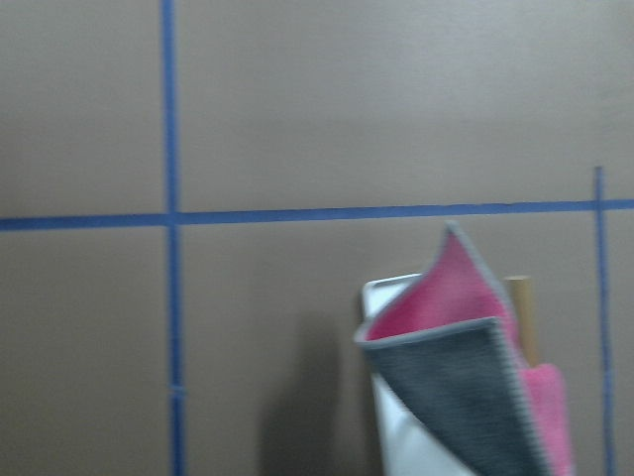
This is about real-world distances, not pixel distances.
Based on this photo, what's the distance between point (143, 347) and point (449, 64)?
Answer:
roughly 35.7 centimetres
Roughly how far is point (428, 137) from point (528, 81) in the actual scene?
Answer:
Roughly 12.0 centimetres.
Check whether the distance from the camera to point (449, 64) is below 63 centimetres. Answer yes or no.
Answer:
Yes
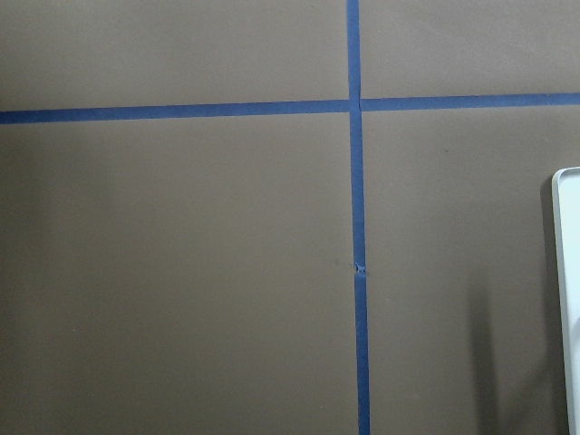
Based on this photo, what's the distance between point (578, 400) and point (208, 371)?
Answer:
roughly 31.1 centimetres
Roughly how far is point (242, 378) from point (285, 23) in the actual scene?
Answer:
Roughly 28.8 centimetres.
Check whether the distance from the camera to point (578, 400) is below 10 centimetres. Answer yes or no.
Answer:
No
